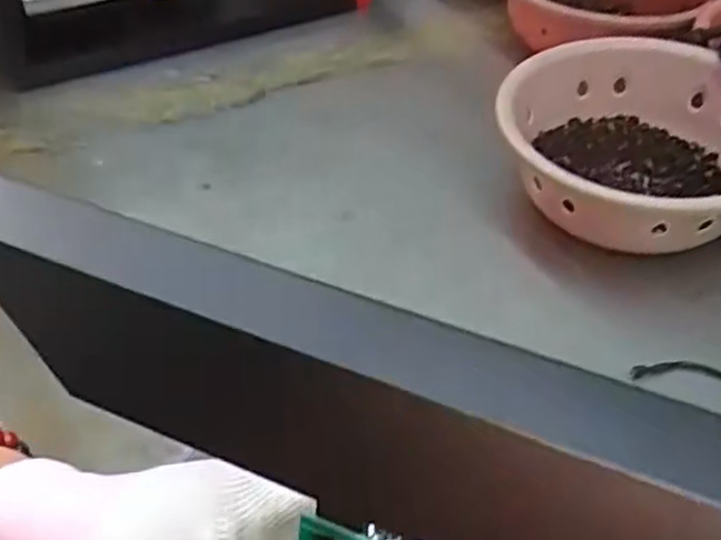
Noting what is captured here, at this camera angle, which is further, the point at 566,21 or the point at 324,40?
the point at 324,40

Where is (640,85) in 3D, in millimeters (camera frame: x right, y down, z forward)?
(199, -132, 565)

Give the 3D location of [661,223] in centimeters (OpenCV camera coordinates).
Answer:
(17.2, -2.6, 45.4)

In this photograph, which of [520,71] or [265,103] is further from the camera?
[265,103]

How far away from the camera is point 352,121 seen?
59.6 cm

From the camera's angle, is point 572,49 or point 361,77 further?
point 361,77

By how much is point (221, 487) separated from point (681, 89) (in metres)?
0.466

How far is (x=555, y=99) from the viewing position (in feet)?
1.833

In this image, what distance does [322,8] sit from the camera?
0.740m

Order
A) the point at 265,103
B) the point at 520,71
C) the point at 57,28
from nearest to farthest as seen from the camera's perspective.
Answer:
the point at 520,71
the point at 265,103
the point at 57,28

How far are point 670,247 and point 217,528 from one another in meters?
0.357

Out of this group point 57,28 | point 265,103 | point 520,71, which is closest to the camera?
point 520,71

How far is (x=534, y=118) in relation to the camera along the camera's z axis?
551 mm

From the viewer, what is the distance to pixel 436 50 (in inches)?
28.22

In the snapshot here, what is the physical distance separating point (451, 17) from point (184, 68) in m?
0.262

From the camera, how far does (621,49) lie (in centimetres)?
55.8

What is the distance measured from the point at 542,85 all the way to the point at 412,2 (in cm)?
25.5

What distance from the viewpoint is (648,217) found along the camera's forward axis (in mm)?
451

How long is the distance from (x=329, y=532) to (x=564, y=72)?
0.461 m

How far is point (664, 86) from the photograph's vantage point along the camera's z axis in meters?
0.560

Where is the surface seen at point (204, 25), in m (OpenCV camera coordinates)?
(-0.140, -0.219, 0.699)

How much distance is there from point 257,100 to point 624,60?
27.4cm

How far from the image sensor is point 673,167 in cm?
54.2
